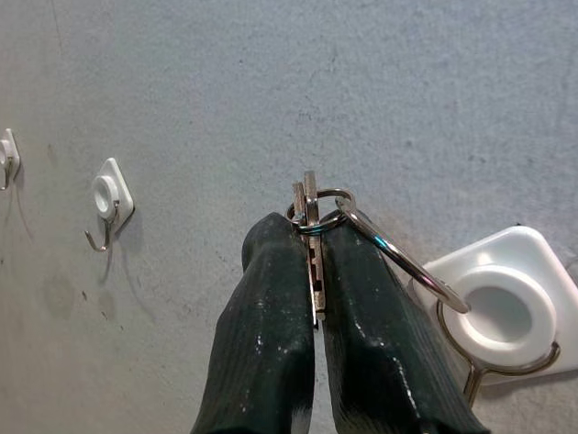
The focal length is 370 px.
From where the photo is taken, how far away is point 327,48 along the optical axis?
125 mm

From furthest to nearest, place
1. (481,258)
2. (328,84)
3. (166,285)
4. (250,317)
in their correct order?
1. (166,285)
2. (328,84)
3. (481,258)
4. (250,317)

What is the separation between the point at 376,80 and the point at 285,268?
0.07 meters

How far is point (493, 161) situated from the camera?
98mm

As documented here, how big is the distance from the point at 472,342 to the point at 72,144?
11.00 inches

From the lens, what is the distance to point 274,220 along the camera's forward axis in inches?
3.66

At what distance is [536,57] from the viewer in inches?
3.49

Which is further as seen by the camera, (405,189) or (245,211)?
(245,211)

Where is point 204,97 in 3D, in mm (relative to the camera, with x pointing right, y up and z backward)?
(-39, 54, -169)

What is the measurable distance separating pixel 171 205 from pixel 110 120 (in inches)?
2.94

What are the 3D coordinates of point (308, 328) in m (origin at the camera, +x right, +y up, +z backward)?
(0.003, -0.018, -0.061)

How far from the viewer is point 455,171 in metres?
0.10

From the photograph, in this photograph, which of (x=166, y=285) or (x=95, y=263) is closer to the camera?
(x=166, y=285)

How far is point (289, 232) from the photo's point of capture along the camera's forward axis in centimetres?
8.7

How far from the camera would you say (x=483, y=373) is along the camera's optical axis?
10.3 centimetres

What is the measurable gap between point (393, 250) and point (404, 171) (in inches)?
1.38

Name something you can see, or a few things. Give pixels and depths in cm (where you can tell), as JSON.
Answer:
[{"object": "keys", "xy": [311, 212], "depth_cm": 10.2}, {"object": "ring", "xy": [401, 257]}]

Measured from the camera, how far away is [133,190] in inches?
8.90
